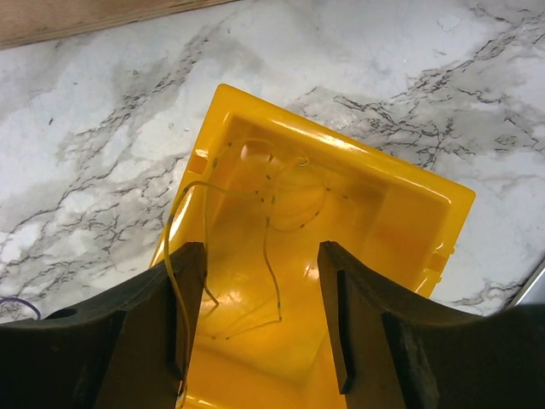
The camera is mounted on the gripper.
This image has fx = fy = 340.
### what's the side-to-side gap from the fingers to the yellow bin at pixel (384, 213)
Right: 0.074 meters

